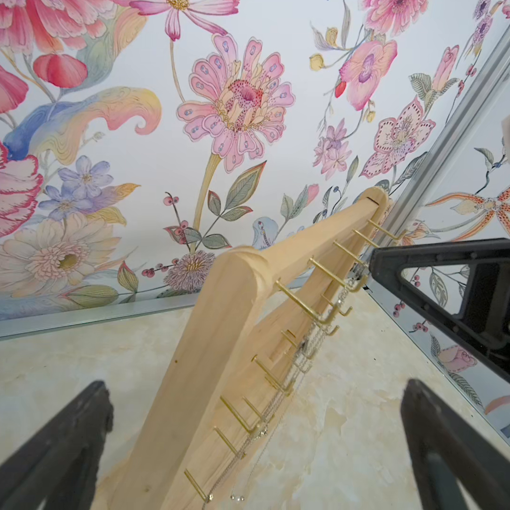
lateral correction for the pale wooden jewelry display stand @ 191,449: left
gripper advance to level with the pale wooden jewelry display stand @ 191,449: 2.5 centimeters
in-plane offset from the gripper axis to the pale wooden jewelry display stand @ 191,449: left 3.1 centimeters, down 7.0 centimeters
